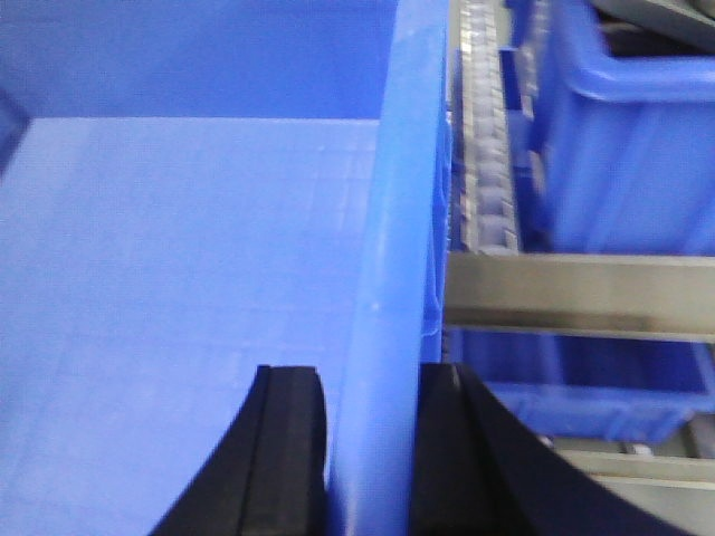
[request] How far from the camera would you say the roller lane located at (486,146) is?
[reply] 0.508 meters or so.
[request] I need to know which of the point at (265,60) and the steel rail located at (582,296) is farther from the camera.
[reply] The steel rail located at (582,296) sits farther back.
[request] How far does the camera sit from the point at (239,470)?
[reply] Depth: 0.076 meters.
[request] The point at (551,118) — depth?
[reply] About 0.362 meters.
[request] Depth of the point at (207,426) from the viewer?
[reply] The point at (207,426) sits about 0.267 meters away.
